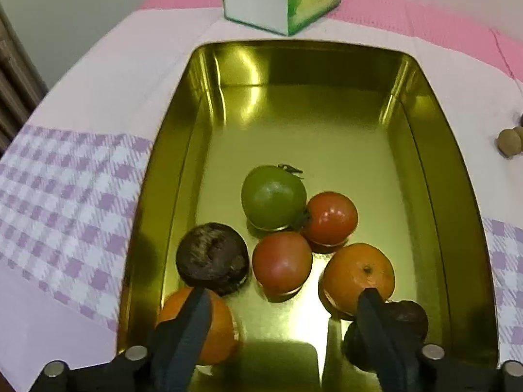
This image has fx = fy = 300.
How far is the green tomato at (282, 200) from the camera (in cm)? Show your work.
True span ≈ 3.6 cm
Endpoints: (241, 200), (306, 200)
Apparent span = 306 − 241 = 65 px
Depth = focal length × true span ÷ apparent span = 300 × 3.6 ÷ 65 = 16.6 cm
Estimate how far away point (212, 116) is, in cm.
22.2
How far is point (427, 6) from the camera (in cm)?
35.5
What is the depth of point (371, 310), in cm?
9.5
